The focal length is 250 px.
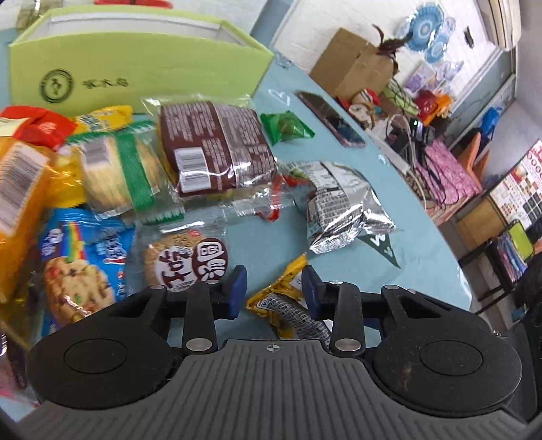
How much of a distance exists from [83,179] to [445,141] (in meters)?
3.080

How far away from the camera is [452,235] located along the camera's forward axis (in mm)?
2146

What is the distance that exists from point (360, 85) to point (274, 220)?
84.2cm

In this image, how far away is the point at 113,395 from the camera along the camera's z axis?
0.118ft

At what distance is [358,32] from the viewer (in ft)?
2.529

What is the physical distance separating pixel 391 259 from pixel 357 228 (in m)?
0.111

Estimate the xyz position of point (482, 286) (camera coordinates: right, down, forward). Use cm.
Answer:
(227.4, 81.1, 199.9)

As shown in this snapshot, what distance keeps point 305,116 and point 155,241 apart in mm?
349

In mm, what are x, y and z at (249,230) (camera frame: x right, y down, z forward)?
(-22, 15, 206)

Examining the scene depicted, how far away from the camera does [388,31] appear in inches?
31.64

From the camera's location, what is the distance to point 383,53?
2.278 feet

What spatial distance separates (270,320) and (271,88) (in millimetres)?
398

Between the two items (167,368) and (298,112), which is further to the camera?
(298,112)

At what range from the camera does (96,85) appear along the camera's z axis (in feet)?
0.550

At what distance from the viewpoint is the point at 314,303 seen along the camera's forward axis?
4.01 inches

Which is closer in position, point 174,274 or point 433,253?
point 174,274

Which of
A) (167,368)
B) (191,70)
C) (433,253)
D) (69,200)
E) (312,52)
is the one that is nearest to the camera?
(167,368)

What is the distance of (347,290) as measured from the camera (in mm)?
93

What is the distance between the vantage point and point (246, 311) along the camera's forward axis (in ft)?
0.533

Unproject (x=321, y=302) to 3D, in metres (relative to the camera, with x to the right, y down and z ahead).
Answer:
(0.019, 0.037, 0.098)

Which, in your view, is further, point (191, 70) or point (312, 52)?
point (312, 52)

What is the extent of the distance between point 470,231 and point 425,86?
1.668 m

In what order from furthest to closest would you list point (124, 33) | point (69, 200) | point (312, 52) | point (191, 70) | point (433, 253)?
point (312, 52)
point (433, 253)
point (191, 70)
point (124, 33)
point (69, 200)
